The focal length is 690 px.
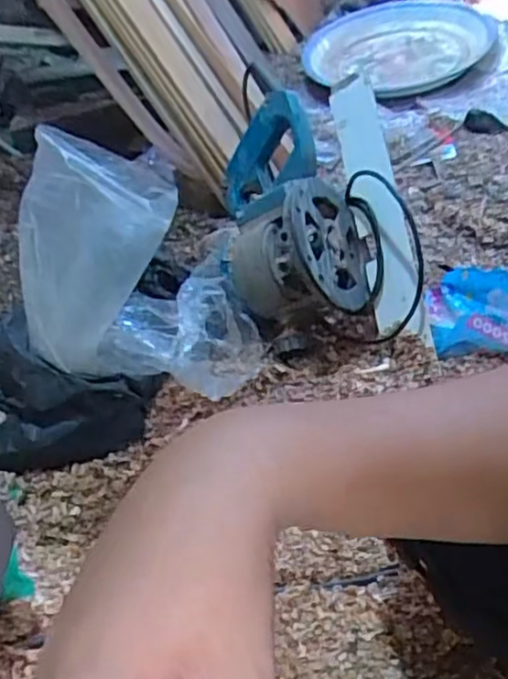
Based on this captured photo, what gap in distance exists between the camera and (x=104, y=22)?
0.951 metres

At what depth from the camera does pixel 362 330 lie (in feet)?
2.824

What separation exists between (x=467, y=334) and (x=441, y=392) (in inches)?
19.37

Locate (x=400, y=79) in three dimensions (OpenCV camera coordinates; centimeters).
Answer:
(30.7, -53.5, 147.5)

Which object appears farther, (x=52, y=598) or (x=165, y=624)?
(x=52, y=598)

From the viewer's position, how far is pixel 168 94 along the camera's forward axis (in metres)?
1.007

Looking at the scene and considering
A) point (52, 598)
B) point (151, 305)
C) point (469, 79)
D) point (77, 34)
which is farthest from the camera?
point (469, 79)

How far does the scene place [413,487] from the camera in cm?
29.3

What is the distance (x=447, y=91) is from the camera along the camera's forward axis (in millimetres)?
1399

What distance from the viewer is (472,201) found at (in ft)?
3.586

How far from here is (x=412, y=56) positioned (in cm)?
155.7

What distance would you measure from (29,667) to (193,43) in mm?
848

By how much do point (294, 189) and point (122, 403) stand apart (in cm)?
30.3

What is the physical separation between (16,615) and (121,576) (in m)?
0.323

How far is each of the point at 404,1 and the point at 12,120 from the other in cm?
95.8

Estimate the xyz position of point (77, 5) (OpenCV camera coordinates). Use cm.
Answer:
(-23.3, -44.1, 99.4)

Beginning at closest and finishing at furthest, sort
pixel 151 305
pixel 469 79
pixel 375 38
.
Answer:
pixel 151 305
pixel 469 79
pixel 375 38

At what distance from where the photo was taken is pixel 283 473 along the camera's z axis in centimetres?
24.8

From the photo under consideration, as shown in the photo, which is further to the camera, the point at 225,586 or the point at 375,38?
the point at 375,38

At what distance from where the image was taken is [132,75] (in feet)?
3.333

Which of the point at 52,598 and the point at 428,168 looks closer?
the point at 52,598

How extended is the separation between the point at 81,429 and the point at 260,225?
1.051 feet

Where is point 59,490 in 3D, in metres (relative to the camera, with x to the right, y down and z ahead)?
(-0.193, 0.152, 0.689)
